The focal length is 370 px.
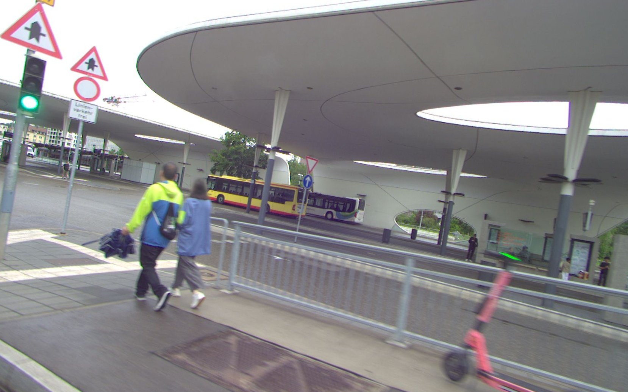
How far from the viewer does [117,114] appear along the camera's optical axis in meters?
39.3

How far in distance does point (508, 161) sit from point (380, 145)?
827 cm

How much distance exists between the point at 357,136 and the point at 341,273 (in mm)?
15124

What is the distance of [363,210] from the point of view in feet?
149

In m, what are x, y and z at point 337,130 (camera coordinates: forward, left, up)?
(24.51, -1.51, 4.10)

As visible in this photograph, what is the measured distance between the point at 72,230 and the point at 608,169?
26556 millimetres

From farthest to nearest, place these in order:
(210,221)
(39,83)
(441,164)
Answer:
(441,164), (39,83), (210,221)

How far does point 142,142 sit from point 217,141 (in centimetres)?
2349

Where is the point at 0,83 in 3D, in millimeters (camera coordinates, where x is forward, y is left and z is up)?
(32811, 28341, 9744)

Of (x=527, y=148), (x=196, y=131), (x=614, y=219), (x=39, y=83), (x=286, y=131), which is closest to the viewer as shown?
(x=39, y=83)

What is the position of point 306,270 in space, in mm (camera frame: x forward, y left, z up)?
(10824, 227, -2098)

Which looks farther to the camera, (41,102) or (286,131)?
(286,131)

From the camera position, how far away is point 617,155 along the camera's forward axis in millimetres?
19513

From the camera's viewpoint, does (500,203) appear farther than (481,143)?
Yes

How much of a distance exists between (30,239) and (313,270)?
6.99m

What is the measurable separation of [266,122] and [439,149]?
11.7 m

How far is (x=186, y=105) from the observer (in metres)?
25.3

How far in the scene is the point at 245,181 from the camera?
4032 centimetres

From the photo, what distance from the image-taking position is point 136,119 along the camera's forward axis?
1593 inches

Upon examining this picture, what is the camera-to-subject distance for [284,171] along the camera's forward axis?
179 ft

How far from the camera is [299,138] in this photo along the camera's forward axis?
30143 mm

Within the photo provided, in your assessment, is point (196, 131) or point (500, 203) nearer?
point (500, 203)

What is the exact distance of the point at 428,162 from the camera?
102 ft
